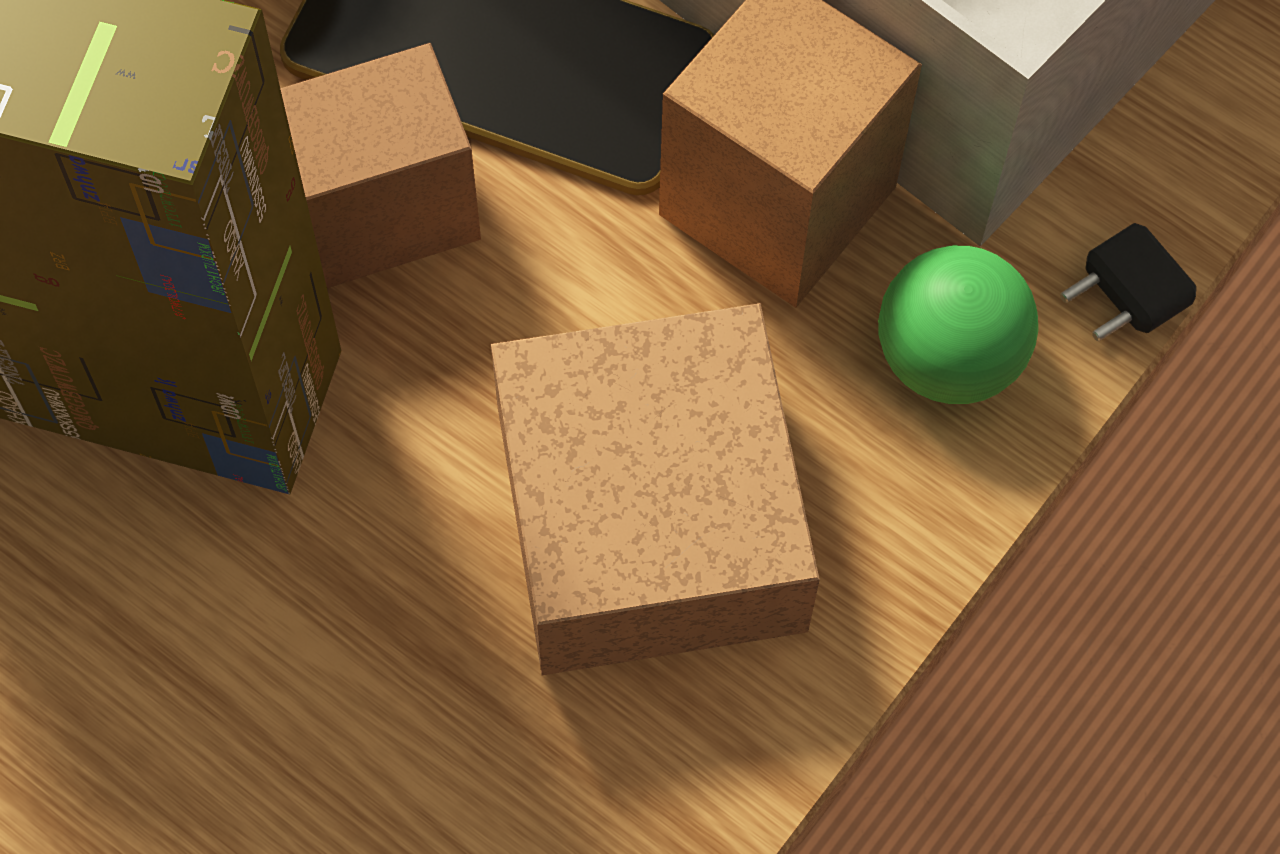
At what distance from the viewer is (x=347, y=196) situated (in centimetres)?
88.2

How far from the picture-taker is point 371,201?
35.08 inches

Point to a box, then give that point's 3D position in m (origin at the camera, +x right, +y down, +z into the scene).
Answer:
(785, 139), at (0.050, -0.098, 0.862)

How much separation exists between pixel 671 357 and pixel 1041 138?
0.16 metres

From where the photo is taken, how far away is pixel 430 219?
0.92 m

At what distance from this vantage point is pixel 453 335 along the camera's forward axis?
0.93 meters

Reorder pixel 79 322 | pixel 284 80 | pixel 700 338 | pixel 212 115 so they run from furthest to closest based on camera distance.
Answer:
1. pixel 284 80
2. pixel 700 338
3. pixel 79 322
4. pixel 212 115

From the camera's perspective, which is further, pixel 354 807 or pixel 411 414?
pixel 411 414

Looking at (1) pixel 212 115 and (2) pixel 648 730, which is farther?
(2) pixel 648 730

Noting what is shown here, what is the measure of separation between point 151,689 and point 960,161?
342 millimetres

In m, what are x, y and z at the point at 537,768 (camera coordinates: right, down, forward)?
(-0.035, 0.117, 0.866)

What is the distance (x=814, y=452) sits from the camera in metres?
0.91

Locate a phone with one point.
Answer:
[525,71]

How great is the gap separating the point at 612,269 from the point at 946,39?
0.16 m

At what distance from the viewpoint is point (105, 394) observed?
862 mm

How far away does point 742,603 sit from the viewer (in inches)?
33.24

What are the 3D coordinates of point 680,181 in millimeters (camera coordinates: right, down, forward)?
(15, -89, 915)

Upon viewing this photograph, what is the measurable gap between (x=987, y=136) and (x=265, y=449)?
273mm

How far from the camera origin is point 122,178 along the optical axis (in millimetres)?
703
